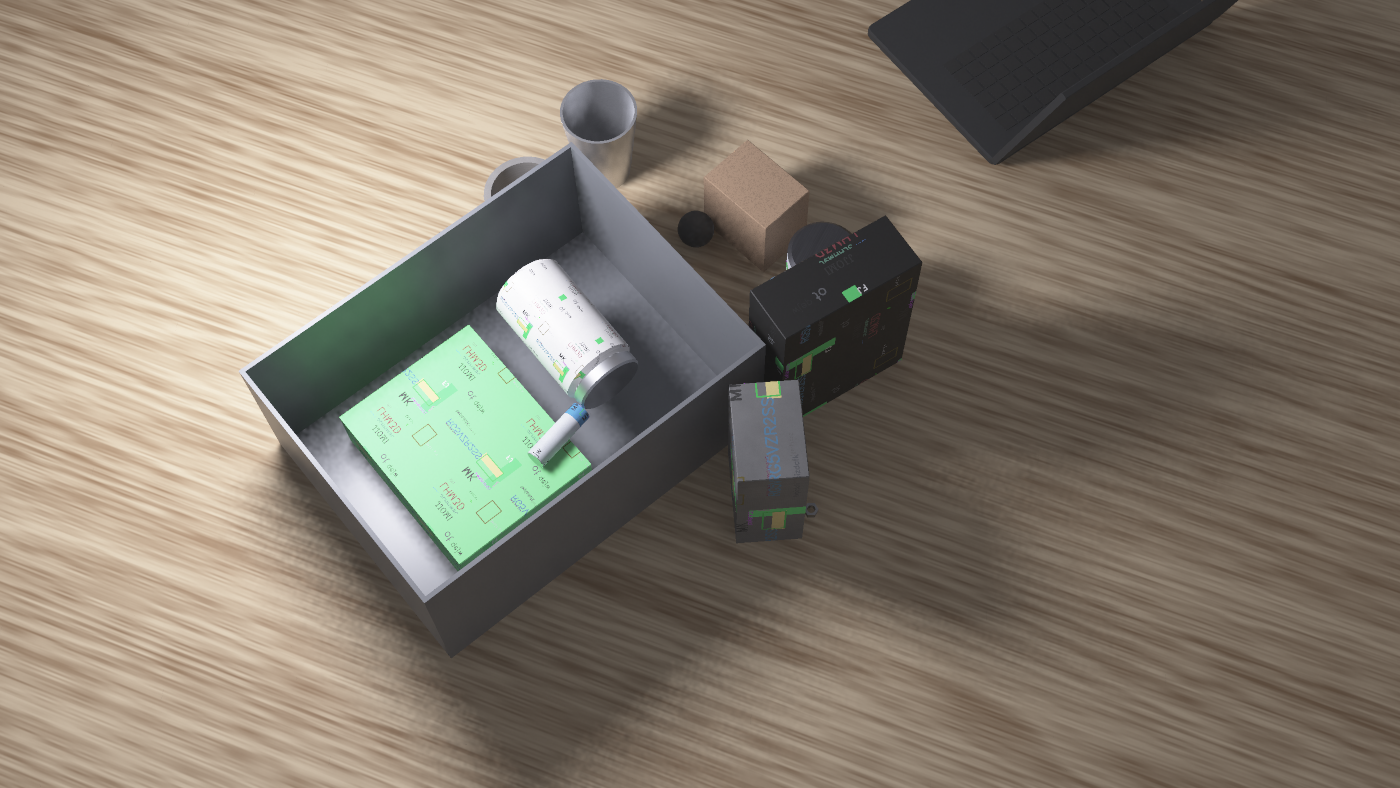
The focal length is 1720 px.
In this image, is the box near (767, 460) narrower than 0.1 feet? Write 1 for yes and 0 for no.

0

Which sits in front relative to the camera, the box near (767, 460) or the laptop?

Out of the box near (767, 460) and the laptop, closest to the camera is the box.

